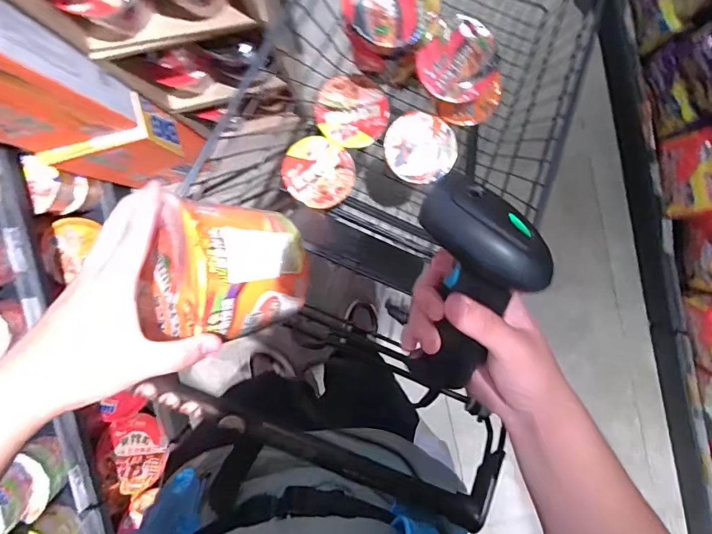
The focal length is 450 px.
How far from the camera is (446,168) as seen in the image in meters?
0.842

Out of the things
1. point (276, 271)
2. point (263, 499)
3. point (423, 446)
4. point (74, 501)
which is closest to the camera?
point (276, 271)

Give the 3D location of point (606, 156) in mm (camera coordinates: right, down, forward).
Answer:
(761, -334, 1298)

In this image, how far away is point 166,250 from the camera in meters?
0.354

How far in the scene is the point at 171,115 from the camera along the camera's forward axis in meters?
1.087

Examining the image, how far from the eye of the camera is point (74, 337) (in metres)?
0.315

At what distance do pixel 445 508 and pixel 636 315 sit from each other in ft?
3.819

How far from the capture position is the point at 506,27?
0.887 metres

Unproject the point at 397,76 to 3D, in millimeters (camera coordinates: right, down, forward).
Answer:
(82, -364, 843)

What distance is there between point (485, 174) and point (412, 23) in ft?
1.291

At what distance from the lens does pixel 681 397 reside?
1240 millimetres

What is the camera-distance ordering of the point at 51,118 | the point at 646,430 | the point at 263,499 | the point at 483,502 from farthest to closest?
the point at 646,430, the point at 51,118, the point at 483,502, the point at 263,499

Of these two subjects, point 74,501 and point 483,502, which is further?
point 74,501

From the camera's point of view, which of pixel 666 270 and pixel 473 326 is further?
pixel 666 270

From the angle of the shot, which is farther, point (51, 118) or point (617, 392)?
point (617, 392)

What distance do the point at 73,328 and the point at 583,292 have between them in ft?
4.908

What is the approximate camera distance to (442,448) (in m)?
0.658

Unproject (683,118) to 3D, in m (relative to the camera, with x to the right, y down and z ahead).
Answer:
(0.830, -0.377, 1.070)

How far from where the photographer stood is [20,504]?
0.840 metres

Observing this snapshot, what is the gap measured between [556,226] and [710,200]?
1.540 feet

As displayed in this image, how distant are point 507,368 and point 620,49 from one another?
50.45 inches

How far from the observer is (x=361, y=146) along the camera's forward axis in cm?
86.1

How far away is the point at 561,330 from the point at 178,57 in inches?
55.69
